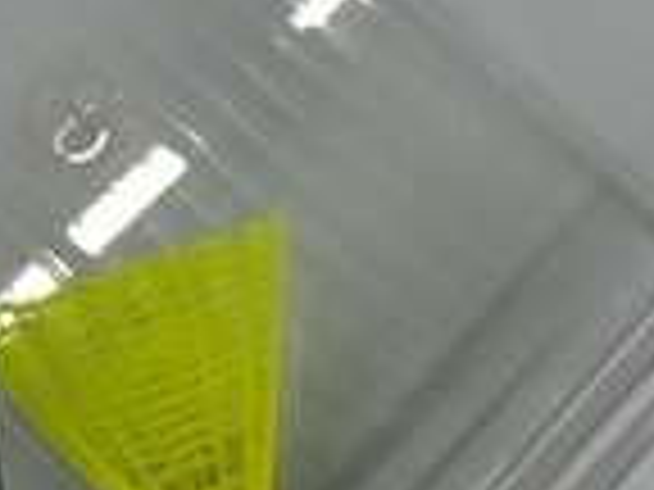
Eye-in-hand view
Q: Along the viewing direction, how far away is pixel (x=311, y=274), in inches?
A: 8.6 in
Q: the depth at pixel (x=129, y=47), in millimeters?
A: 232 mm
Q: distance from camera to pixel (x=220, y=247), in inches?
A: 7.6 in
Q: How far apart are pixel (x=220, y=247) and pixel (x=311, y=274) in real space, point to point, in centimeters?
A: 3.2 cm
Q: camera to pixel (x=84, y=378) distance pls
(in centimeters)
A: 18.4 cm
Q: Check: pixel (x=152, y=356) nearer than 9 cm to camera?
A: nope
